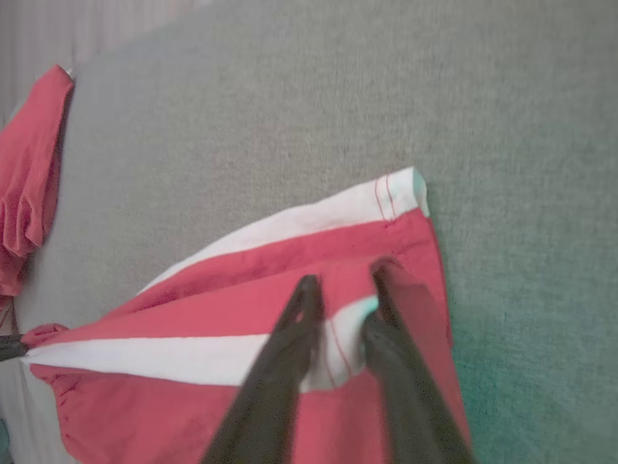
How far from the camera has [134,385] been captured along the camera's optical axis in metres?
0.212

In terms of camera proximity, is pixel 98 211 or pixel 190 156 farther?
pixel 98 211

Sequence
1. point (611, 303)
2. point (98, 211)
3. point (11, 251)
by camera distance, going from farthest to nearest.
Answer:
point (11, 251)
point (98, 211)
point (611, 303)

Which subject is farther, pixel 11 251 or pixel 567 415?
pixel 11 251

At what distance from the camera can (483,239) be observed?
12.2 cm

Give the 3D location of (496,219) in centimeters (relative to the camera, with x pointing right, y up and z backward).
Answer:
(7.4, 0.5, -12.0)

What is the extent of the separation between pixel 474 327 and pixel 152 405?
200 millimetres

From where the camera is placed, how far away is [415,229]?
13.0 centimetres

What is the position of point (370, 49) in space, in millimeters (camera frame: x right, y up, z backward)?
(29, 86, -155)

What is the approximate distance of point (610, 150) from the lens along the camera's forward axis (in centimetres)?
10.2

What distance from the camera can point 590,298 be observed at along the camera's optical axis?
0.337 ft

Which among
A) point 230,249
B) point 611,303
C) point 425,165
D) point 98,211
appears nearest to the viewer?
point 611,303

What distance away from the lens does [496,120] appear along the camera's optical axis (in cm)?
12.2

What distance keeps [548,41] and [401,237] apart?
9.1 centimetres

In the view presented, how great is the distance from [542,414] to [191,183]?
226 millimetres

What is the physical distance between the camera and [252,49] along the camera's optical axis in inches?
7.81

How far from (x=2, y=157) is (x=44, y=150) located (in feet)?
0.416

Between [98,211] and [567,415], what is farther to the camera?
[98,211]

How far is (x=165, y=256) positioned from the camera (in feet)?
0.774

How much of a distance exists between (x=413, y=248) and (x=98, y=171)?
0.933 feet

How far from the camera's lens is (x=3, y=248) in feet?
1.183

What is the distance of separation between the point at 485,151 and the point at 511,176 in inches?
0.57

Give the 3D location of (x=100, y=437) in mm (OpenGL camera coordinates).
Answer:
(-142, -139, -210)
